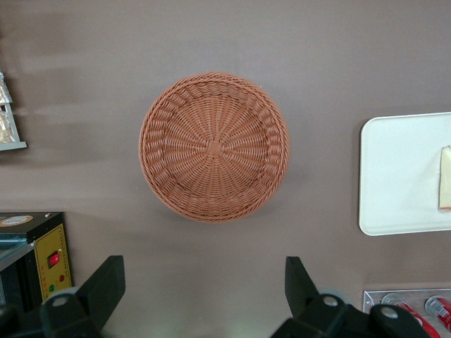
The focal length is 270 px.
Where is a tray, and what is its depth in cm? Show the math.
Position in the image: (397, 175)
Endpoints: (404, 115), (404, 233)
Apparent size = 233 − 115 = 118 px
Real size ≈ 26.6 cm
Distance = focal length × real size ÷ apparent size = 270 × 26.6 ÷ 118 = 60.9 cm
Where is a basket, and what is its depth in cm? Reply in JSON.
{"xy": [213, 147], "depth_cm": 57.4}
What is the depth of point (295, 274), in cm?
12.5
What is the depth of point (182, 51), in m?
0.55
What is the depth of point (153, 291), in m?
0.65
